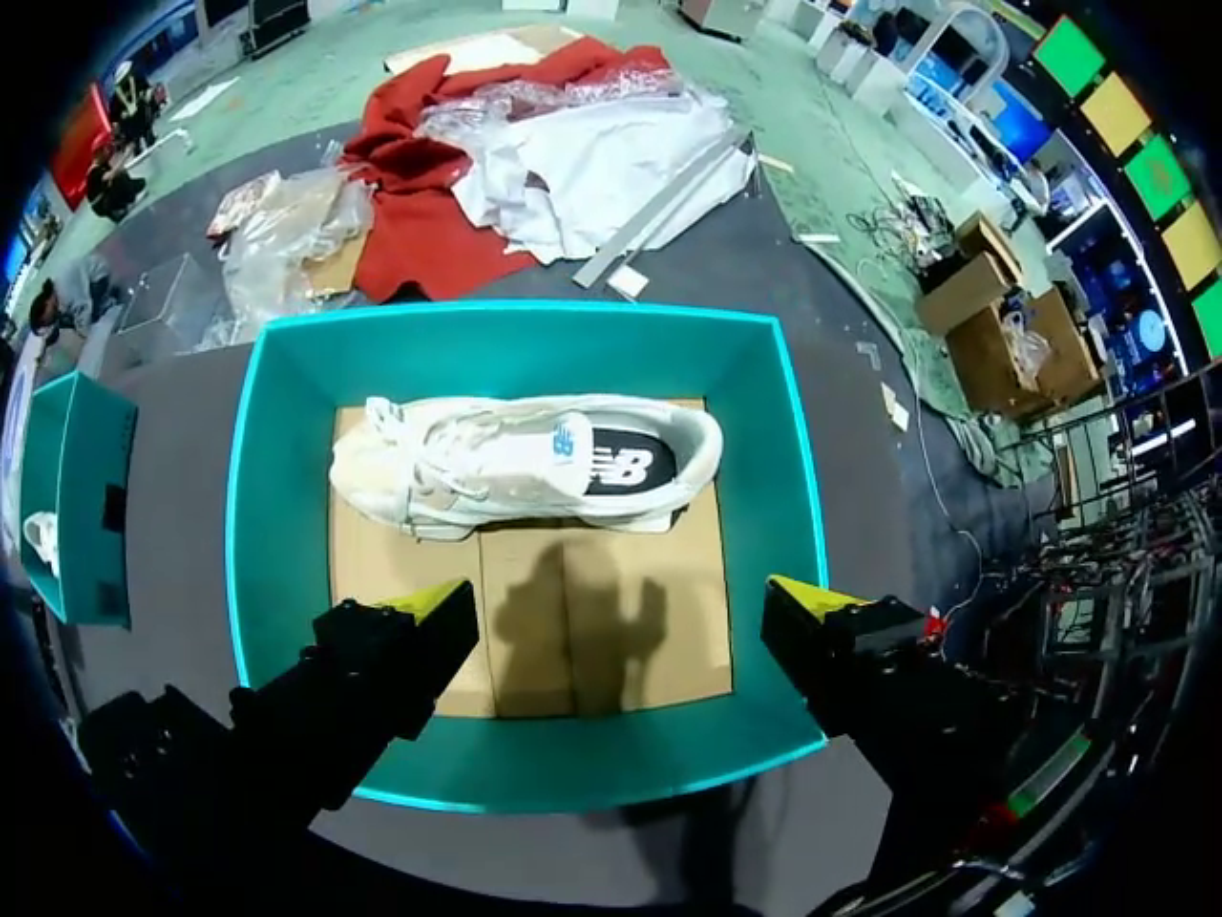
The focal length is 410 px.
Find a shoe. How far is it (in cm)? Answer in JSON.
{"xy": [526, 461], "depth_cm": 23.5}
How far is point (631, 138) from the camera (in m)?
1.466
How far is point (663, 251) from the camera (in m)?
1.415
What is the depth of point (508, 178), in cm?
125.6
